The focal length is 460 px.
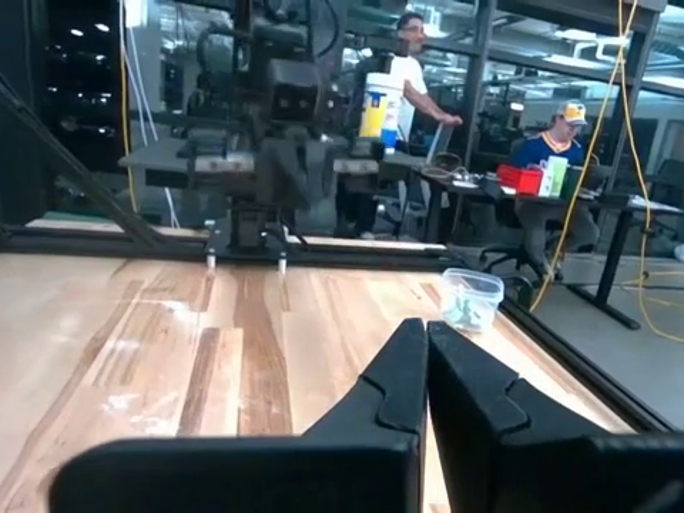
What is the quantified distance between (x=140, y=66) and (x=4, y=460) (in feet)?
11.526

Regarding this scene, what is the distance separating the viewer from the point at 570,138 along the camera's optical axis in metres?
2.753

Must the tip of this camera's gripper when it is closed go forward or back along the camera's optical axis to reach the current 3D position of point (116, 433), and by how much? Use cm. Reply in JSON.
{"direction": "forward", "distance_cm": 25.8}

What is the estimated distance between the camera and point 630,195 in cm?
301.9

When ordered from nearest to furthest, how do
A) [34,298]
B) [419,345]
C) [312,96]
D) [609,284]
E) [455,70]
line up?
1. [419,345]
2. [312,96]
3. [34,298]
4. [609,284]
5. [455,70]

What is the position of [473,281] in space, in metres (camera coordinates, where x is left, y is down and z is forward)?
(-0.186, 0.035, 0.632)

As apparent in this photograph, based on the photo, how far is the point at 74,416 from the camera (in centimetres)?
38.1

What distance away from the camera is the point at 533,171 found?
8.874 feet

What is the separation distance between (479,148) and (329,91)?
11.161ft

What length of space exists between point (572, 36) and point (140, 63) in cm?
340.9

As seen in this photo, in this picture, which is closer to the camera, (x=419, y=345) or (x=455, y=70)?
(x=419, y=345)

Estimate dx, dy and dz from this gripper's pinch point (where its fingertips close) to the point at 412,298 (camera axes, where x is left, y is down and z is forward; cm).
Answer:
(-8.7, 4.5, 58.9)

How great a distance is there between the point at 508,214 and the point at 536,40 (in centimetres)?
178.1

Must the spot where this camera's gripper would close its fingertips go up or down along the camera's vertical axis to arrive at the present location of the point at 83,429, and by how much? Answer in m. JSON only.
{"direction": "down", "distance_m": 0.112}

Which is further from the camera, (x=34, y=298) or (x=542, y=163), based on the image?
(x=542, y=163)

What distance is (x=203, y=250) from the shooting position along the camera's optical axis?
76.0cm

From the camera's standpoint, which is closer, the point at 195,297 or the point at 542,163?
the point at 195,297

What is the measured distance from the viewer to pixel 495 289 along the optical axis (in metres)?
0.612

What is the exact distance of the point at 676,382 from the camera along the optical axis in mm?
2410

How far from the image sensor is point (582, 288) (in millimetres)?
3456

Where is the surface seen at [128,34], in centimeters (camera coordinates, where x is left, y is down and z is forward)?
(143.2, -150.4, 326.9)

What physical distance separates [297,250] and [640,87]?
4.401 meters

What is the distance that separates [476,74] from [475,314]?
3586mm

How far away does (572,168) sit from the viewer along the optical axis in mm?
2750

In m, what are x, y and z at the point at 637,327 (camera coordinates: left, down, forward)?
(-2.098, 0.501, 3.059)

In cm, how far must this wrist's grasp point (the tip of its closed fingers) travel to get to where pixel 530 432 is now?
5.2

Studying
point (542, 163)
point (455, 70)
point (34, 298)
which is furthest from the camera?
point (455, 70)
